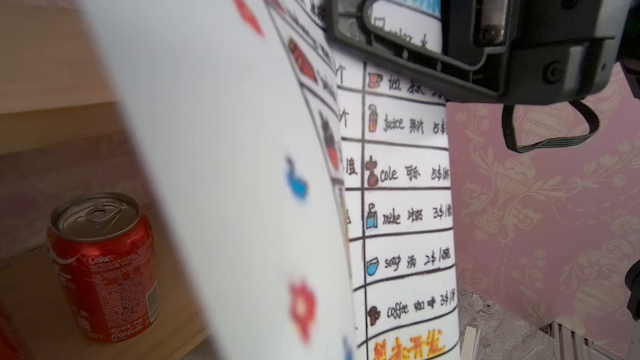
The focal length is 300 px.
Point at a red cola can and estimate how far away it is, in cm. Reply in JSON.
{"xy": [100, 233], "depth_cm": 21.2}
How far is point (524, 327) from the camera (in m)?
0.718
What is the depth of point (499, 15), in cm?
11.9
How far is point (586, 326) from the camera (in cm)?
72.9
